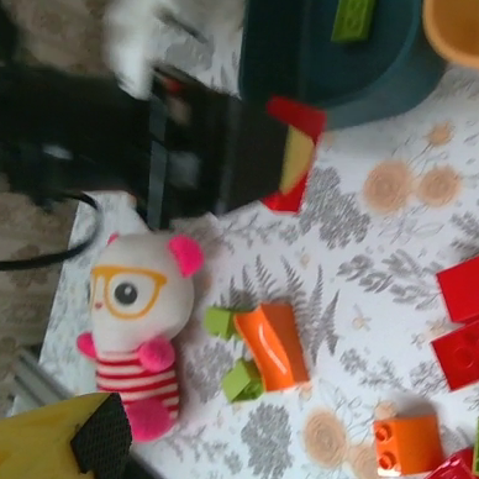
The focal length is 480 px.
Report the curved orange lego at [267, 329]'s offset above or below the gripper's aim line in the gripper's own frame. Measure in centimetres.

down 15.7cm

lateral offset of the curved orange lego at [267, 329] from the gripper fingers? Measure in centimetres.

left 3.3cm

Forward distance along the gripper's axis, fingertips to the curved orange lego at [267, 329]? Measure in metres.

0.238m

